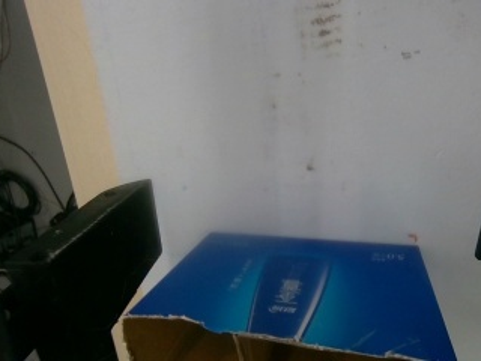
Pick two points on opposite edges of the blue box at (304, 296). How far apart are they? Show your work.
Real size ≈ 24.7 cm
Endpoints: (146, 296), (435, 297)
Size in pixels = sqrt((435 - 146)^2 + (297 - 296)^2) = 289 px
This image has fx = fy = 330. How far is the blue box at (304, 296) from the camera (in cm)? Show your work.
Depth = focal length * real size / size in pixels = 330 * 24.7 / 289 = 28.2 cm
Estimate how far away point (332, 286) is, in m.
0.290
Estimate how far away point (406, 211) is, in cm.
35.0
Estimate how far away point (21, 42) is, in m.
1.129
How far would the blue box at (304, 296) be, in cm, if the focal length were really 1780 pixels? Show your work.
Depth = focal length * real size / size in pixels = 1780 * 24.7 / 289 = 152.1 cm
